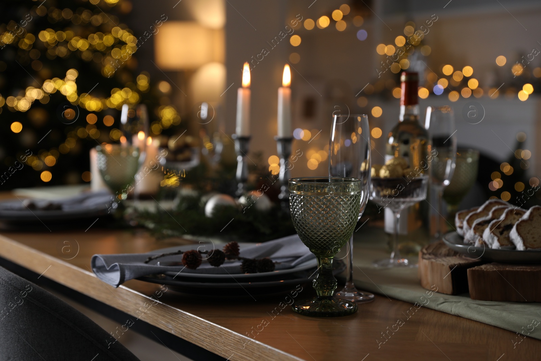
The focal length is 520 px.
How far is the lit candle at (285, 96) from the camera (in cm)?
120.2
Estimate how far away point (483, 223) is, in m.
0.765
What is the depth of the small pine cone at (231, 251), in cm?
73.2
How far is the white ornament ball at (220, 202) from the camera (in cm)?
109.6
